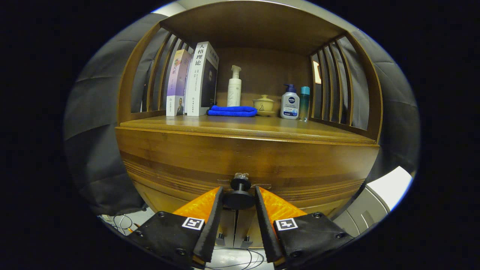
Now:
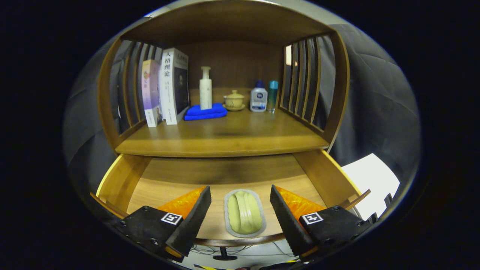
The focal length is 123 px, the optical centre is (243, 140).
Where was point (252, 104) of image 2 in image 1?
[284, 109]
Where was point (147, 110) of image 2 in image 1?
[169, 96]
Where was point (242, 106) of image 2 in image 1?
[272, 111]
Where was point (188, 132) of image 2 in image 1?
[209, 120]
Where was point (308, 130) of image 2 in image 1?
[348, 132]
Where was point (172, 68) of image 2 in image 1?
[204, 58]
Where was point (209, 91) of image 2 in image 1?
[238, 91]
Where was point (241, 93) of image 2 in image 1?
[271, 98]
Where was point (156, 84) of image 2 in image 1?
[184, 74]
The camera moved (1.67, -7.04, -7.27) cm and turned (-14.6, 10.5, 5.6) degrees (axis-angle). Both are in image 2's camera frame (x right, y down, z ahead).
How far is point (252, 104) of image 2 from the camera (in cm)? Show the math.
In image 1: (284, 109)
Lens distortion: too large to triangulate
Depth by eye ≈ 41.7 cm
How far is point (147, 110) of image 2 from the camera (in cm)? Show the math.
In image 1: (169, 96)
Lens distortion: too large to triangulate
Depth by eye ≈ 25.5 cm
